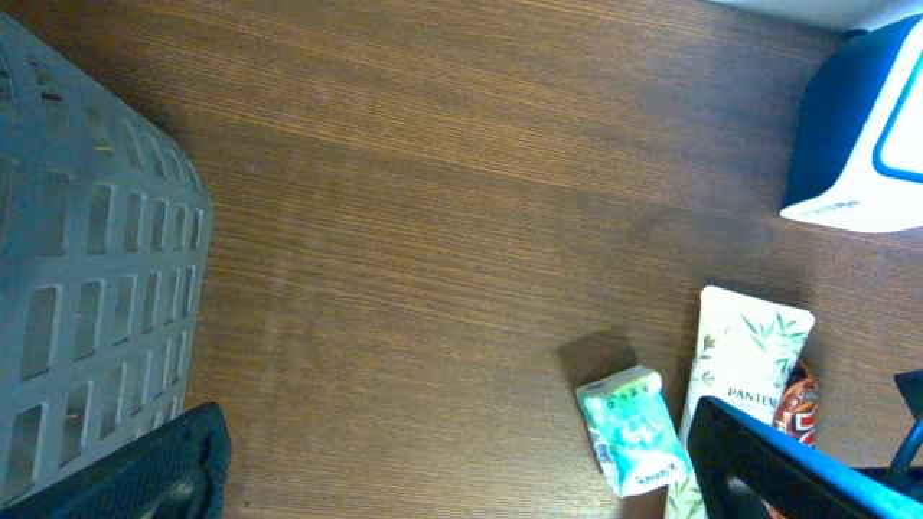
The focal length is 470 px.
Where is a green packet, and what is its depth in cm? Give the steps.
Pixel: (642, 456)
Edges: (614, 375), (653, 488)
Size in the image = √((653 − 614)² + (488 − 375)²) = 120 px
Real size ≈ 7.5 cm
Distance = focal length × real size ÷ size in the image = 470 × 7.5 ÷ 120 = 29.4 cm
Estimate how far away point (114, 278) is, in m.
0.18
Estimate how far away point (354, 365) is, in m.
0.32
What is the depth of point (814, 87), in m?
0.33
